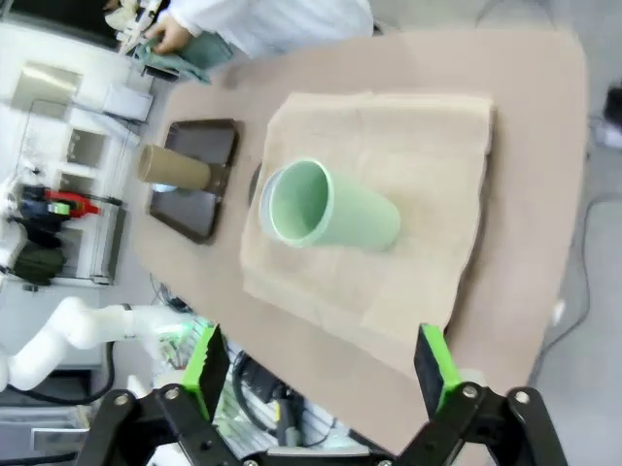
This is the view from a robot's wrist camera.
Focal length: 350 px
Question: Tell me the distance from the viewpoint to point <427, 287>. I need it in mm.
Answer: Approx. 406 millimetres.

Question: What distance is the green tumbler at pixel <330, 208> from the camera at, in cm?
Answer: Approx. 32.4 centimetres.

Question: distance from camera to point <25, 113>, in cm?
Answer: Approx. 268.8 centimetres.

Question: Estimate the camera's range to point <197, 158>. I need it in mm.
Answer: Approx. 829 millimetres.

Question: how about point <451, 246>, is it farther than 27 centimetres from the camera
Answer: Yes.

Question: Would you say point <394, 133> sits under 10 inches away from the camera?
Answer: No.

